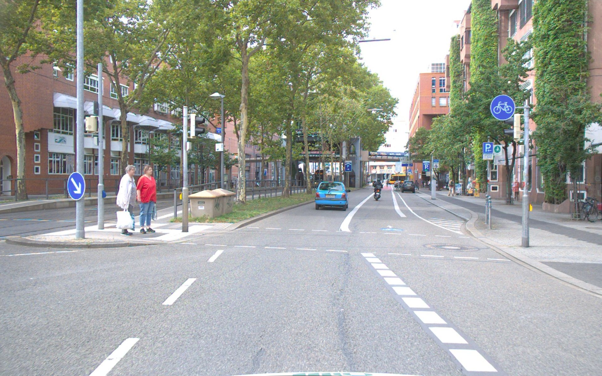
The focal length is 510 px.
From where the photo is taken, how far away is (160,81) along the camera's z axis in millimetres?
41314

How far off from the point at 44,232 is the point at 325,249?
7994mm

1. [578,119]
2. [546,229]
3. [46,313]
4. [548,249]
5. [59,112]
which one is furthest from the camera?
[59,112]

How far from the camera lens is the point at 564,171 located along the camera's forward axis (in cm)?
2089

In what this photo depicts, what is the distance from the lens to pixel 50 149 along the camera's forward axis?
48782 millimetres

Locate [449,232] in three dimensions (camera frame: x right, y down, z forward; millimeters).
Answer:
(4438, 1397, 15611)

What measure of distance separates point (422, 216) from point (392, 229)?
6.29m

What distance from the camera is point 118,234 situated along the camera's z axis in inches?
515

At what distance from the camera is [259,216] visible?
62.2 feet

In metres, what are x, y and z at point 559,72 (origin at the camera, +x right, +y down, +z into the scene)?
(12.40, -5.23, 24.77)

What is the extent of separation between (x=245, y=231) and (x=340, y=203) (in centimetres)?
1069

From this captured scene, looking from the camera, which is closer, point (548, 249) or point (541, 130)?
point (548, 249)

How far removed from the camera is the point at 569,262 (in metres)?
10.1

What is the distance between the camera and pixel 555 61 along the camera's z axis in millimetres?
24648

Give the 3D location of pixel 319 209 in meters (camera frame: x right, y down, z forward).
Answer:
(0.69, 1.14, 25.06)

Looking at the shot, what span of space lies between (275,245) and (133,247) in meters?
3.14

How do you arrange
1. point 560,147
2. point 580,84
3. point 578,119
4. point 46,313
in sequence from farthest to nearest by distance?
point 580,84 → point 560,147 → point 578,119 → point 46,313

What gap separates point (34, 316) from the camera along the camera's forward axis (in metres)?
5.46

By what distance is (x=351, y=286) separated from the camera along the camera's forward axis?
743 centimetres

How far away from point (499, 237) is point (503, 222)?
4.45m

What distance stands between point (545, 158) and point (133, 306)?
25773mm

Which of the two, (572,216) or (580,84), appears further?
(580,84)

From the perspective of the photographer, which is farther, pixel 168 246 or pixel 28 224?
pixel 28 224
